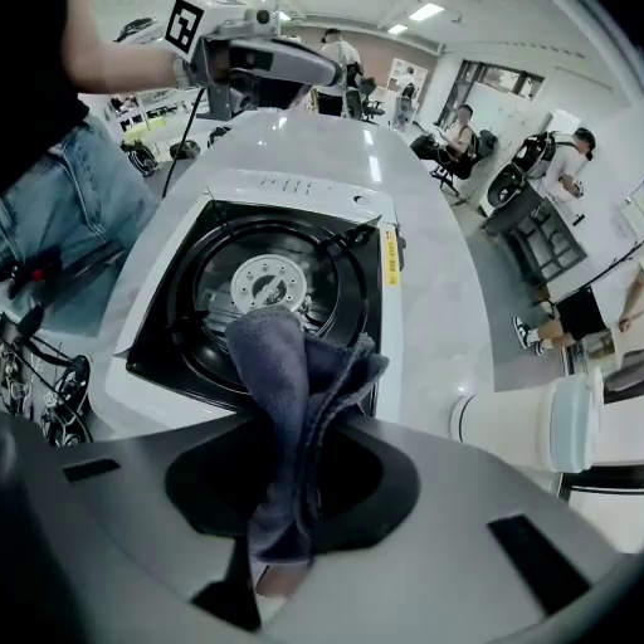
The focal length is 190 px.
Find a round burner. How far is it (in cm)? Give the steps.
Position in the image: (268, 283)
Opposite edges: (231, 285), (305, 280)
Size in pixels = sqrt((305 - 231)^2 + (285 - 280)^2) = 74 px
Actual size ≈ 5.7 cm
Depth = focal length * actual size / size in pixels = 190 * 5.7 / 74 = 14.6 cm
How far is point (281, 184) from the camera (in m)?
0.22
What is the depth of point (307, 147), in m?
0.44
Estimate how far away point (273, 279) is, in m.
0.15
